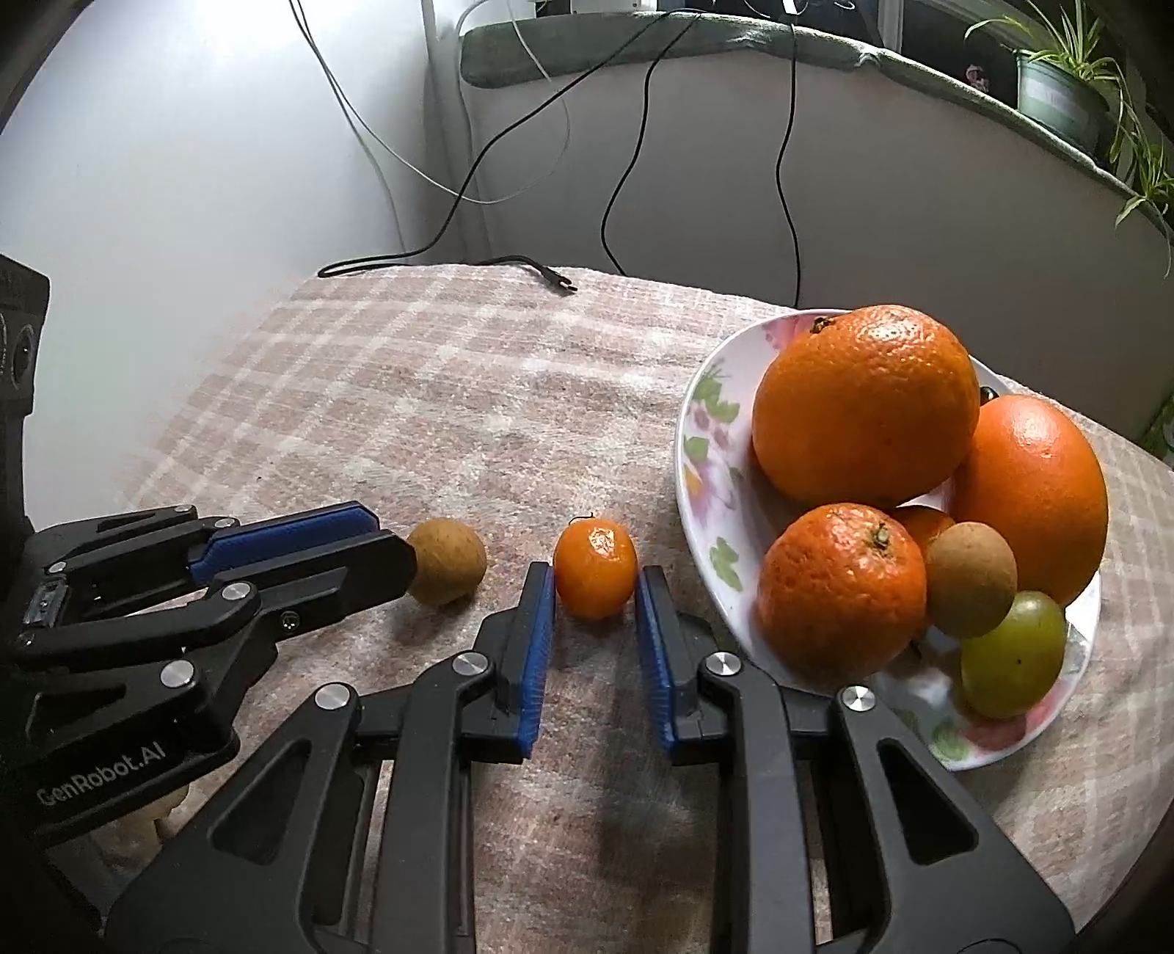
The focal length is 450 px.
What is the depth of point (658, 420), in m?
0.178
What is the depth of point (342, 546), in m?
0.095
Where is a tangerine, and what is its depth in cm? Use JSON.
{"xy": [841, 588], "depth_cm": 7.5}
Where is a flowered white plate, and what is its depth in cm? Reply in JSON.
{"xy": [694, 441], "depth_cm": 12.9}
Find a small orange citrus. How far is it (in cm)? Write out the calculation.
Location: (595, 558)
Edge pixels: (595, 517), (595, 621)
Apparent span = 621 − 517 = 104 px
Real span ≈ 2.9 cm
Depth = focal length × real span / apparent span = 450 × 2.9 / 104 = 12.5 cm
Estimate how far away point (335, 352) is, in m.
0.225
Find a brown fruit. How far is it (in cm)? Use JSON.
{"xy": [452, 566], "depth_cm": 12.1}
